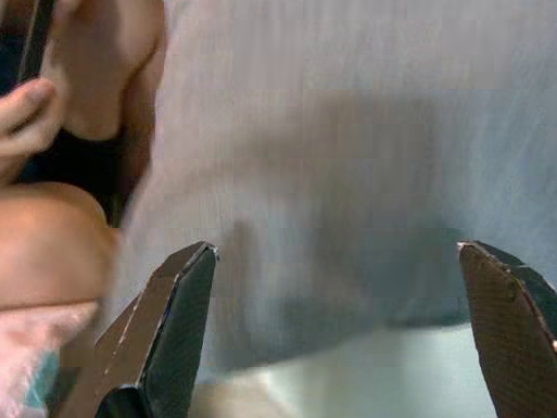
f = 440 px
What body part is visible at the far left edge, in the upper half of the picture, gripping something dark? It is a person's hand.
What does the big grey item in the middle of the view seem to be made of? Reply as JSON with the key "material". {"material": "fabric"}
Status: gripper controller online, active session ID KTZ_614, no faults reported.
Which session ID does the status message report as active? KTZ_614
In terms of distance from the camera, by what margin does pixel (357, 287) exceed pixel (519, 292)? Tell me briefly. Something like 5.4 cm.
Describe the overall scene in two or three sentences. A large, soft grey surface fills most of the view, with two dark gripper fingers reaching in from the lower edge. At the left, part of a person is visible, with bare skin and a hand holding a dark object. The picture is rather blurry, and there is a pale area along the bottom.
